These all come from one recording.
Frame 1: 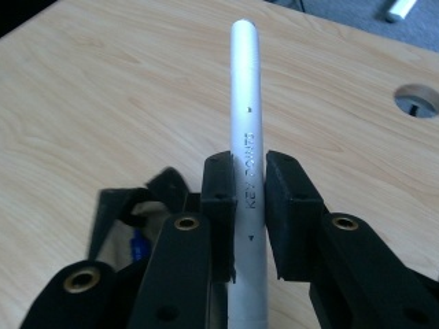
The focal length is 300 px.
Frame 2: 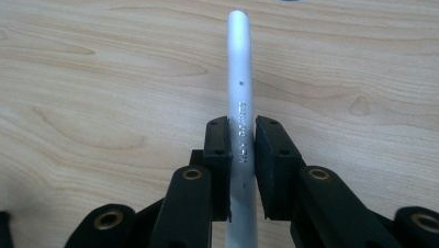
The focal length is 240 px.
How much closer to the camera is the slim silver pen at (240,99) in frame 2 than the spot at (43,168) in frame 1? 21.1 cm
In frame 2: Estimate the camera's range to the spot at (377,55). about 16.4 cm
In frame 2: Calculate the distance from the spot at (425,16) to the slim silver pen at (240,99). about 16.7 cm
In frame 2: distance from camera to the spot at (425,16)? about 17.2 cm
